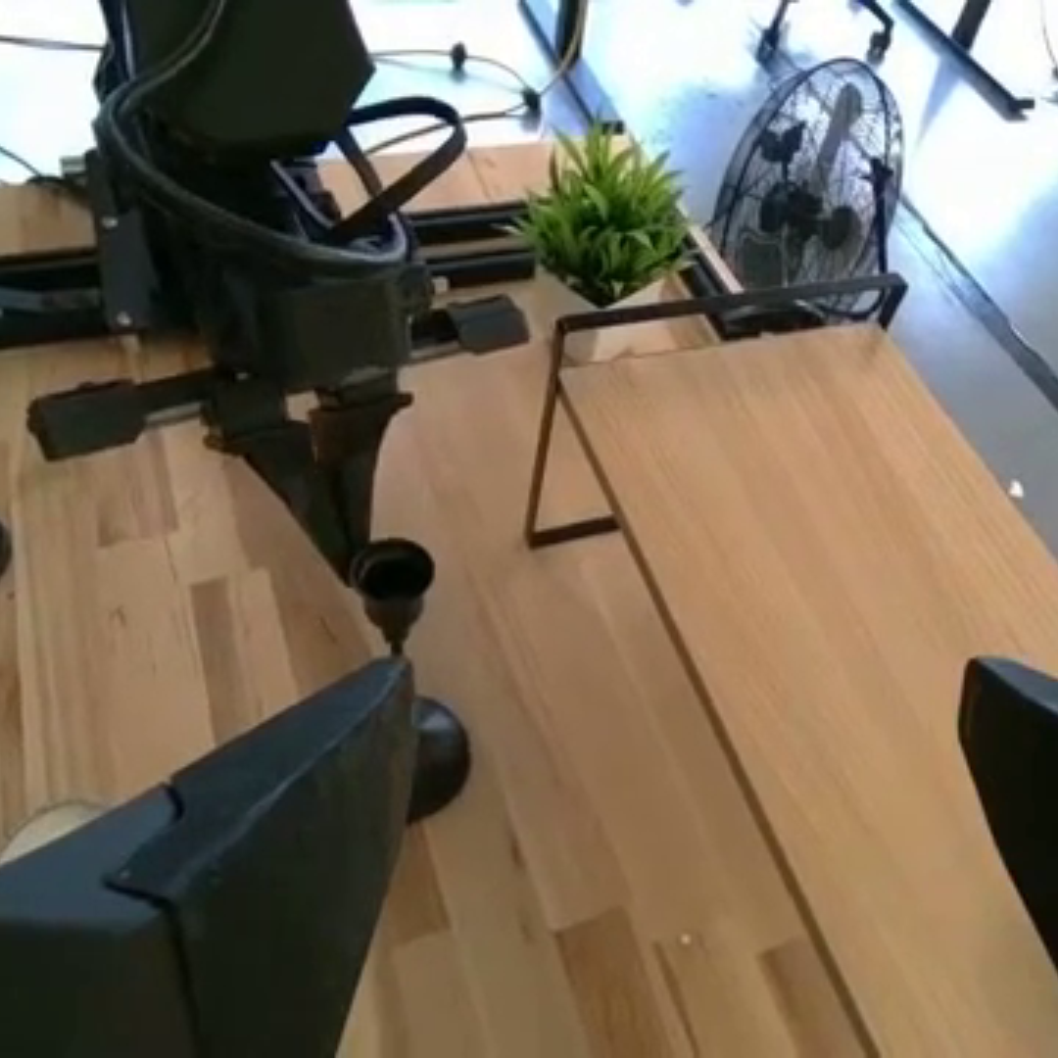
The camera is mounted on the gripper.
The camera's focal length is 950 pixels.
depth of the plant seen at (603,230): 60.7 cm
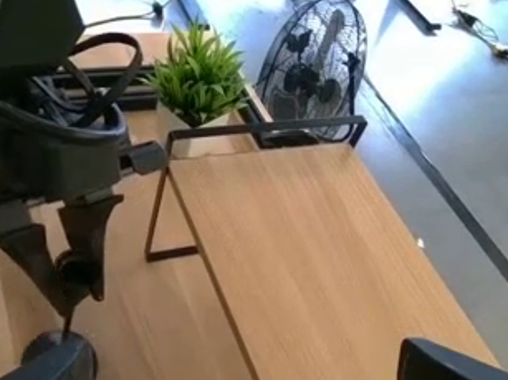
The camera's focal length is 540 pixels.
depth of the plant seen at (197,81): 60.0 cm
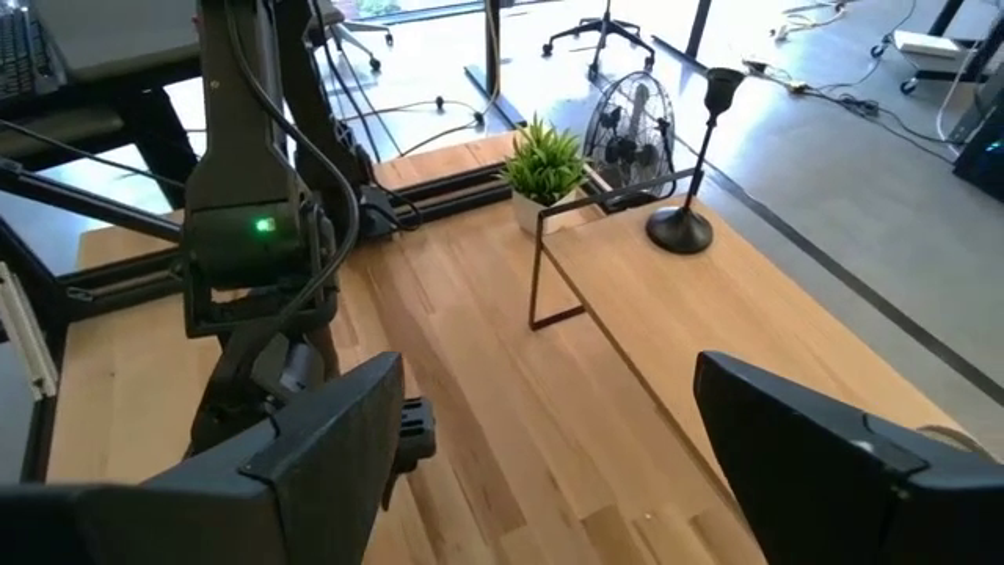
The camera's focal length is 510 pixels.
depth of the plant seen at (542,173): 66.2 cm
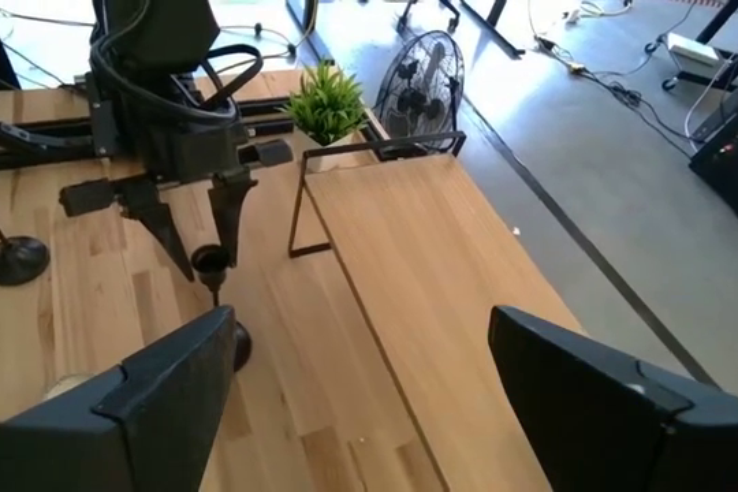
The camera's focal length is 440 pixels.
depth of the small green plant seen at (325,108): 60.8 cm
